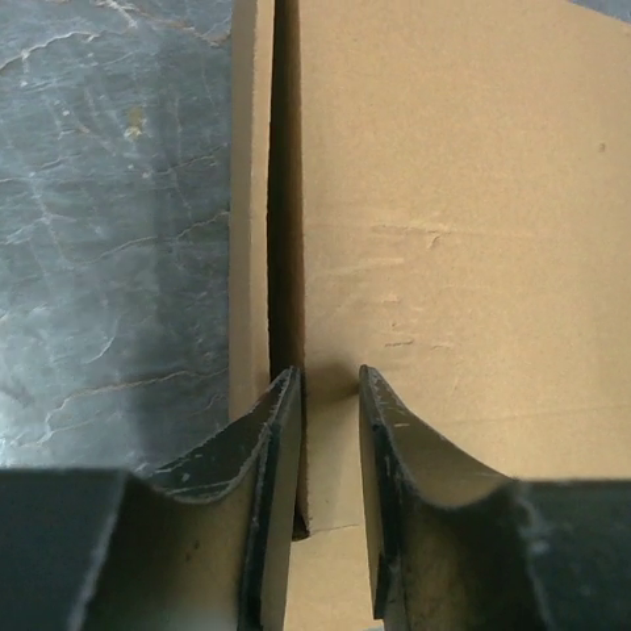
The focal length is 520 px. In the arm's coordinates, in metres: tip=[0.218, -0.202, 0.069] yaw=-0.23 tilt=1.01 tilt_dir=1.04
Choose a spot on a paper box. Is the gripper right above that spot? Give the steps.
Paper box: pixel (498, 263)
Going straight down, the gripper lands at: (327, 381)
Gap right in the image ~ 0.062 m
Gap up in the image ~ 0.038 m
Image right, in the arm's axes = (cos(yaw), sin(yaw)) = (cos(-0.23), sin(-0.23)) = (0.974, -0.228)
Image up, in the arm's axes = (-sin(yaw), cos(yaw)) = (0.228, 0.974)
Move = gap right * image right + gap up * image up = 0.062 * (0.974, -0.228) + 0.038 * (0.228, 0.974) = (0.069, 0.023) m
Target = tip + move = (0.218, -0.202) + (0.069, 0.023) = (0.287, -0.179) m
Length of the move = sqrt(0.069**2 + 0.023**2) = 0.073 m
Lined up (within 0.02 m)? 0.073 >= 0.02, so no
